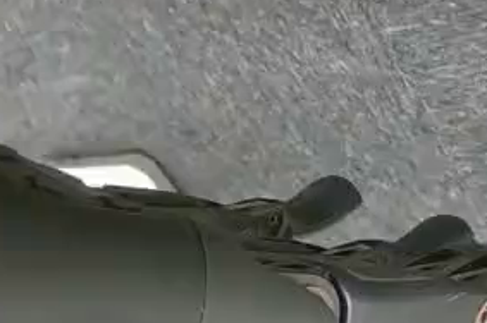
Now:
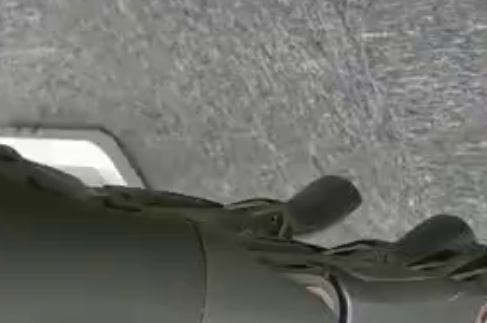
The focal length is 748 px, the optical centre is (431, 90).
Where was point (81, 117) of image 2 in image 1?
[120, 142]
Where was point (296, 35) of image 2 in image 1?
[322, 36]
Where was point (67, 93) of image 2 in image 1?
[104, 119]
